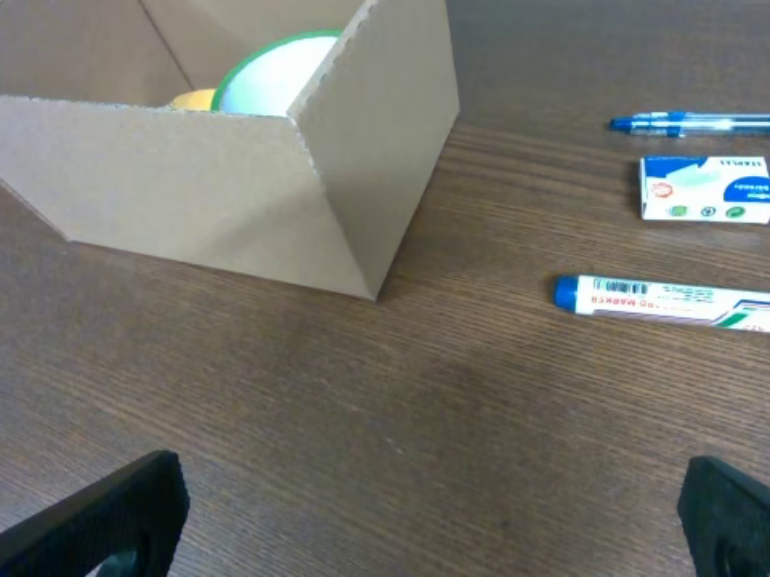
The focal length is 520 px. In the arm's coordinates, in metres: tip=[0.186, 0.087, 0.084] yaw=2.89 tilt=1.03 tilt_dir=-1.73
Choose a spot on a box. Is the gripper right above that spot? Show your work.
Box: pixel (270, 197)
Going straight down, the gripper lands at: (479, 549)
Offset right in the image ≈ -0.067 m
Offset up in the image ≈ 0.109 m
Image right, in the arm's axes = (cos(yaw), sin(yaw)) = (cos(2.89), sin(2.89)) = (-0.969, 0.249)
Image up, in the arm's axes = (-sin(yaw), cos(yaw)) = (-0.249, -0.969)
Move = offset right × image right + offset up × image up = -0.067 × (-0.969, 0.249) + 0.109 × (-0.249, -0.969) = (0.038, -0.122) m
New position = tip + move = (0.186, 0.087) + (0.038, -0.122) = (0.224, -0.035) m
Length of the move = √(0.038² + (-0.122)²) = 0.128 m
Lined up (within 0.02 m)? 0.128 ≥ 0.02, so no
